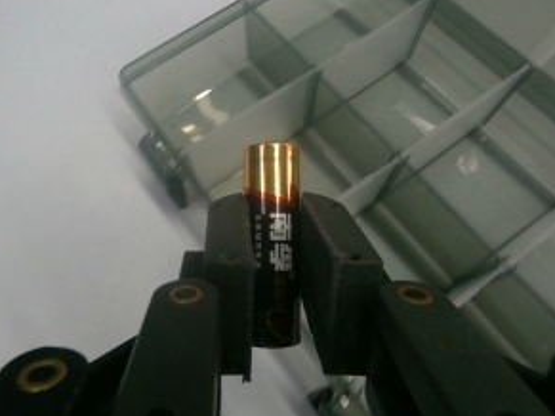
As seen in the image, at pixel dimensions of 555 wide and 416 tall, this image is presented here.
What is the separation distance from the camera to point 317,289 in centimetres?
8.2

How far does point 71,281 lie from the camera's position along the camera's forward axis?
6.86 inches

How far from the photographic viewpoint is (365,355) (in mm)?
76

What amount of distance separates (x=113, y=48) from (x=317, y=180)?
0.443 feet

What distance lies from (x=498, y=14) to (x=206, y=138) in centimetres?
17.0

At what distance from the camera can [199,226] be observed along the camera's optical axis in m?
0.18

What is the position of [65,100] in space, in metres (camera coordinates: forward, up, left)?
(0.208, 0.057, 0.112)

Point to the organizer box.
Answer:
(441,145)

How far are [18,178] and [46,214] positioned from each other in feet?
0.09

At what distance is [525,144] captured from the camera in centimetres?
19.9

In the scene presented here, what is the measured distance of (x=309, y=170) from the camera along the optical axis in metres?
0.19

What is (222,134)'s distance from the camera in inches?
6.20

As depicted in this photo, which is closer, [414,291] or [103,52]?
[414,291]

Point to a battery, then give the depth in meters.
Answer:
[271, 228], 0.093 meters

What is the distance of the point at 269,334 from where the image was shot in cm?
9.1

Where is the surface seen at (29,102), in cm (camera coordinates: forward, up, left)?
(20.8, 5.7, 13.2)

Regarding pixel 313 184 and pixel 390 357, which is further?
pixel 313 184

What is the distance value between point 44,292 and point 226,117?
0.12 meters

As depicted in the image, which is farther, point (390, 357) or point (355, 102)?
point (355, 102)
